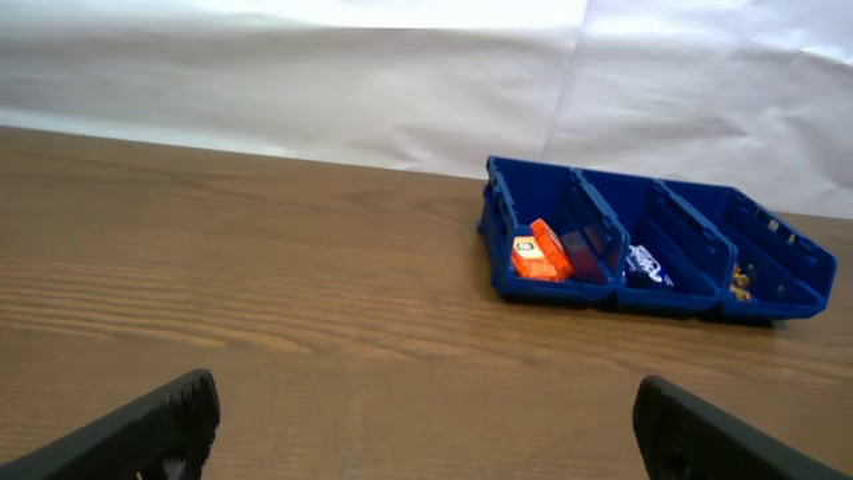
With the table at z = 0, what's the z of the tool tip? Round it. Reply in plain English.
The drop is 0.17 meters.
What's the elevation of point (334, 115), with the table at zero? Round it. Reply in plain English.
Its height is 0.07 meters.
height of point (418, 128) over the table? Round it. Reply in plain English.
Its height is 0.07 meters.
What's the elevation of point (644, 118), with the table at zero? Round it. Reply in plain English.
It's 0.12 meters up.
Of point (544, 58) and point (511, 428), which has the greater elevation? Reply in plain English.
Point (544, 58) is higher.
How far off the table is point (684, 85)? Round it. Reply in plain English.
It's 0.17 meters up.
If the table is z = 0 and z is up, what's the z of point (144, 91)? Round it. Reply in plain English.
Its height is 0.07 meters.
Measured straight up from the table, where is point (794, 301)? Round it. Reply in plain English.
It's 0.03 meters up.
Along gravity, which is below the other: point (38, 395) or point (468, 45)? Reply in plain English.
Point (38, 395) is lower.
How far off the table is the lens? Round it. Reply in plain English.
It's 0.25 meters up.
